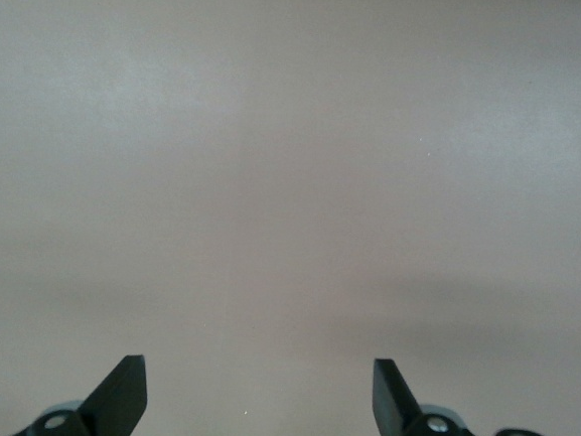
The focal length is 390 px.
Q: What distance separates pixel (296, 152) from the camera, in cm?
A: 55.4 centimeters
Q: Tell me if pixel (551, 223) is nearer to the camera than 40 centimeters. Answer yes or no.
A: no
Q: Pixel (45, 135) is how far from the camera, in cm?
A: 55.7 centimeters
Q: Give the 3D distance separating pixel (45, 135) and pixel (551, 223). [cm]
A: 74.0 centimeters
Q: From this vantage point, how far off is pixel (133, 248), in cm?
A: 57.6 centimeters
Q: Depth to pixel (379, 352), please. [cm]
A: 59.0 centimeters
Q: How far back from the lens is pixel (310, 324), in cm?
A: 58.7 centimeters
